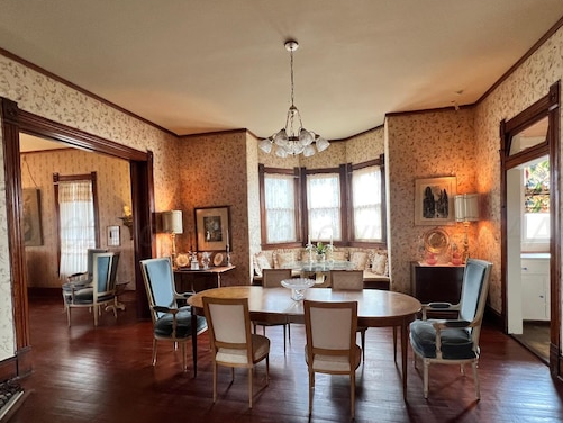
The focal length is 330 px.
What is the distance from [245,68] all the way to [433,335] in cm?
316

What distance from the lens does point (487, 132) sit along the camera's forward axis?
4.34 meters

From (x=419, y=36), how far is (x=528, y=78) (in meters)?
1.34

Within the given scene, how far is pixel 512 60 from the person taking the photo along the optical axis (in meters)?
3.47

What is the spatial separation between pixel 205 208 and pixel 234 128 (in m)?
1.46

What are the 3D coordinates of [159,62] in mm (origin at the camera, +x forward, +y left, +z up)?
(3462, 1215, 1473)

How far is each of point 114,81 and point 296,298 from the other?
3.15 meters

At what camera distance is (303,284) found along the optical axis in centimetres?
305

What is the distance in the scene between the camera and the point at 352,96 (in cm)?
440

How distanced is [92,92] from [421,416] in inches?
189

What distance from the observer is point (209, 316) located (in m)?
2.56

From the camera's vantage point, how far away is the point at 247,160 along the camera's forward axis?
5.73 metres

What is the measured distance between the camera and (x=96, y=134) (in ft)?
14.0

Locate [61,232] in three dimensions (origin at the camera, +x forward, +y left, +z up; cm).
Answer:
(700, 455, -46)

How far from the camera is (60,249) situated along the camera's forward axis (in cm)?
698

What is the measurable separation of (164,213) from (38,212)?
3.79 m

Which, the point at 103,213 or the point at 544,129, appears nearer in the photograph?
the point at 544,129

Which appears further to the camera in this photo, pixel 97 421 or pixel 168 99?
pixel 168 99

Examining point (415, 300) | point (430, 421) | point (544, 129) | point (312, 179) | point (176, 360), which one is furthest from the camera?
point (312, 179)

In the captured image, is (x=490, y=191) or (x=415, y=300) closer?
(x=415, y=300)

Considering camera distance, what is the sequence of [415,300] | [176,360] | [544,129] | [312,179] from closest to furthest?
[415,300], [176,360], [544,129], [312,179]

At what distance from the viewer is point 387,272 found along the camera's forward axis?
212 inches

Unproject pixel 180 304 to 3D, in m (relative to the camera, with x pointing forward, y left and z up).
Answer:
(3.78, 1.16, -1.08)
